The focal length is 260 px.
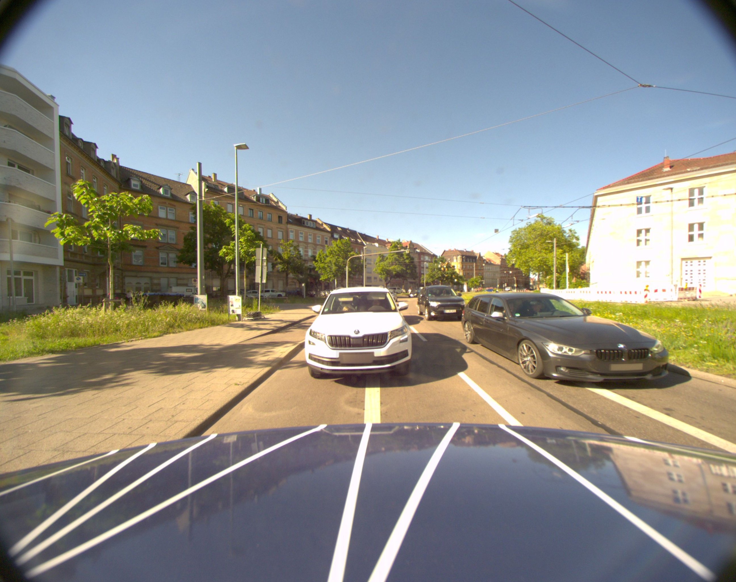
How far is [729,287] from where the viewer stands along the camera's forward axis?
975 inches

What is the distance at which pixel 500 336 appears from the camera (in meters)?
5.17

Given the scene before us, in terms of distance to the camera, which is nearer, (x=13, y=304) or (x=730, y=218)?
(x=13, y=304)

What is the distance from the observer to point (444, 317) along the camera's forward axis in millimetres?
11480

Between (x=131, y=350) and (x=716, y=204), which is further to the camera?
(x=716, y=204)

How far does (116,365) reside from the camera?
552cm

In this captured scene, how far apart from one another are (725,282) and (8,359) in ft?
152

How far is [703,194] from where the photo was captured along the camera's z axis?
2574cm

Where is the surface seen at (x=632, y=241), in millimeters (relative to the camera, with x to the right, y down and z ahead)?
(29376, -5841, 28910)

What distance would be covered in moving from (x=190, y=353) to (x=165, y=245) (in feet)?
140

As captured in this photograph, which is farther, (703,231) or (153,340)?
(703,231)

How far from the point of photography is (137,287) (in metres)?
37.1

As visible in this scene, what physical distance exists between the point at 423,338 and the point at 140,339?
8.89 metres

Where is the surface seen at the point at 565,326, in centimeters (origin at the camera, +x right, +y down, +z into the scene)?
(361, 60, 476)

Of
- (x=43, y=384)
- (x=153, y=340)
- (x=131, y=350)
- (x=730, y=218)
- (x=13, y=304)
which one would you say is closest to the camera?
(x=43, y=384)

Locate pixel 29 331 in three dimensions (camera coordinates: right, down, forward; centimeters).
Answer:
(-1019, 112, 775)

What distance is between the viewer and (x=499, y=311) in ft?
19.9

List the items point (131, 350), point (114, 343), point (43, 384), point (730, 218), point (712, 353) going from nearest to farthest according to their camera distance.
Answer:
point (43, 384) < point (712, 353) < point (131, 350) < point (114, 343) < point (730, 218)

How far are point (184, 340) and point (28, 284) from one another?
94.4 feet

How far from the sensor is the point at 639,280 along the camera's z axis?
28531 mm

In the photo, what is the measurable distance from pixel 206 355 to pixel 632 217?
1632 inches

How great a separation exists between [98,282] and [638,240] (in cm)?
6178

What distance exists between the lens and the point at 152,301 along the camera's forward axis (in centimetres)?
1952
